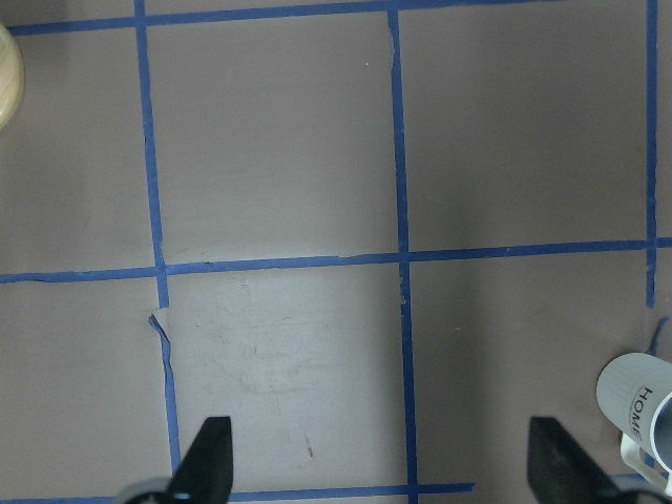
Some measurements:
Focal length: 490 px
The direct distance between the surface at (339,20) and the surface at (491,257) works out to 11 inches.
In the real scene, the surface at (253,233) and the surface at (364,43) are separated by 8 inches, point to point.
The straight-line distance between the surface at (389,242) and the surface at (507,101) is 7 inches.
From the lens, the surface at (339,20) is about 18 inches away.
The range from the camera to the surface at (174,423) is 19 inches.
